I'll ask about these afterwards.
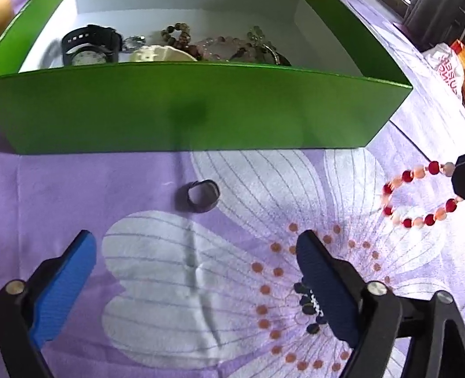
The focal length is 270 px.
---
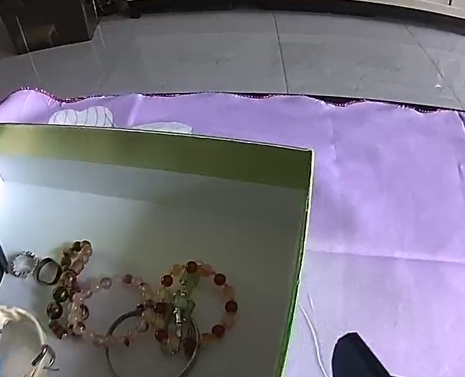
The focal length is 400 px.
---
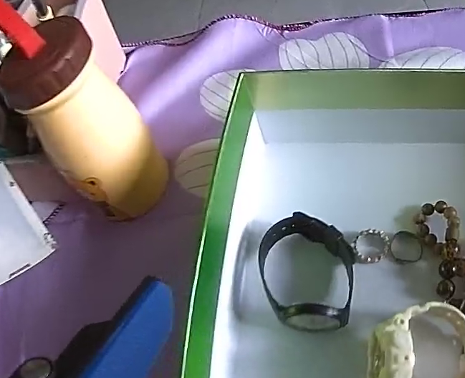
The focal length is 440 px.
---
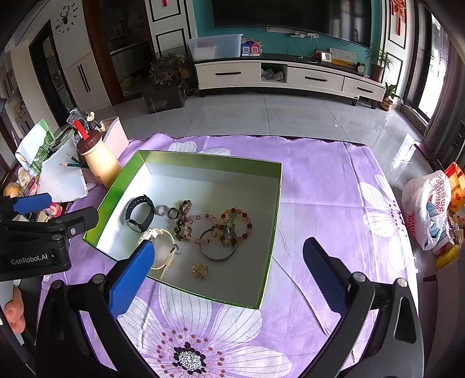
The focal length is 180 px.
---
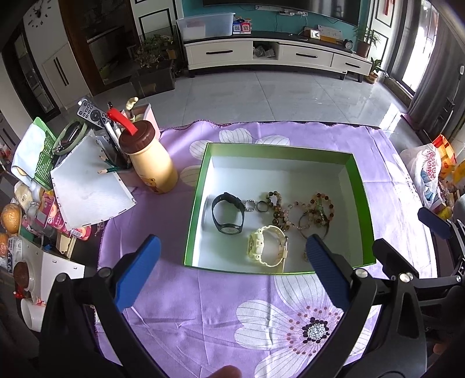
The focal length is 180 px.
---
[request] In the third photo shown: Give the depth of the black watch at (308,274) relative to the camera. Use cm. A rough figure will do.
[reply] ~26 cm
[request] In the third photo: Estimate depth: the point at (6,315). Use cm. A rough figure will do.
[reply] ~30 cm
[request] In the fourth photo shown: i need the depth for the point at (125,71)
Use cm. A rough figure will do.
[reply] ~216 cm
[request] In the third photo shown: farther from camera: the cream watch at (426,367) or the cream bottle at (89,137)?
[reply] the cream bottle
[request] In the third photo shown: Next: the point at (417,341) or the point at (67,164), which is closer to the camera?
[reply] the point at (417,341)
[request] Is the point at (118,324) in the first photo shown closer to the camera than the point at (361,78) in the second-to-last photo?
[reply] yep
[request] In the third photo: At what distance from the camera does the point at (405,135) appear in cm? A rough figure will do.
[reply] ~28 cm
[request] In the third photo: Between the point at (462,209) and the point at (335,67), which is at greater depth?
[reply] the point at (335,67)
